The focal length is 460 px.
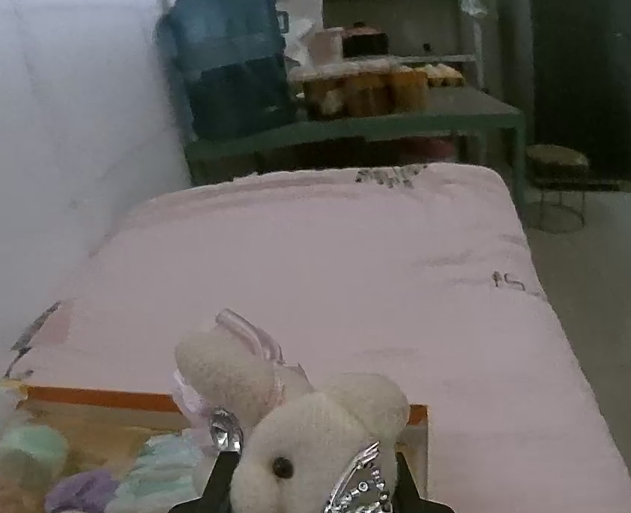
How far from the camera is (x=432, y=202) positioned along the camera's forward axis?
1.717ft

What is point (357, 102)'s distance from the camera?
1054 millimetres

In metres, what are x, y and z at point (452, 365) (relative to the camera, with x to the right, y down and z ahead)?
(0.093, 0.072, 0.297)

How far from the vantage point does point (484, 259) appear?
0.415 m

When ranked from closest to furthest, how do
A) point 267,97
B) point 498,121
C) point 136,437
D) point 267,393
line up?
point 267,393
point 136,437
point 498,121
point 267,97

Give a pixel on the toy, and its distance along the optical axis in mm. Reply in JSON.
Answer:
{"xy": [316, 492], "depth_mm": 89}

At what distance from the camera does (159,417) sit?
267 mm

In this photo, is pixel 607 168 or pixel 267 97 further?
pixel 607 168

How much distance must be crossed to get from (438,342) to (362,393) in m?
0.229

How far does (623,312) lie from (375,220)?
1043 mm

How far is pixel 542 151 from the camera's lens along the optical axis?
163.0 centimetres

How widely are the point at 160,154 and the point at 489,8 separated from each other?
67.15 inches

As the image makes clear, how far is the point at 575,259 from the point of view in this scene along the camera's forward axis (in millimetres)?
1390

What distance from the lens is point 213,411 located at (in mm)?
123

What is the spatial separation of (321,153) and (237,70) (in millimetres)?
492

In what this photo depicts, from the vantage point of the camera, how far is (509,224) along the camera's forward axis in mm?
487

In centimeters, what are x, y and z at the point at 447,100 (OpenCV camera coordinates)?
(34.5, -42.7, 115.3)

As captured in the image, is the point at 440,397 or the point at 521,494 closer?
the point at 521,494
